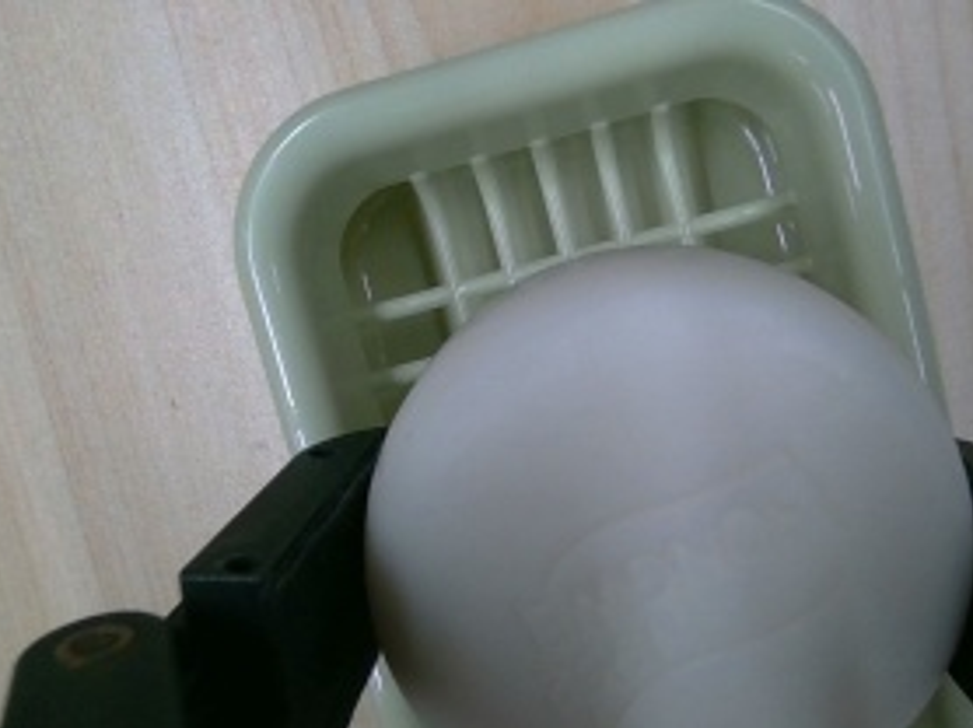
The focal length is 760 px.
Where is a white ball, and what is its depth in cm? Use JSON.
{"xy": [673, 530], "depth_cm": 6.6}
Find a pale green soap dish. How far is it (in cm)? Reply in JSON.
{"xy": [673, 124], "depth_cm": 10.4}
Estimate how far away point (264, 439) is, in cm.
13.6
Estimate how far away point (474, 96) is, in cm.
9.4
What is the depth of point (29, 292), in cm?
13.4
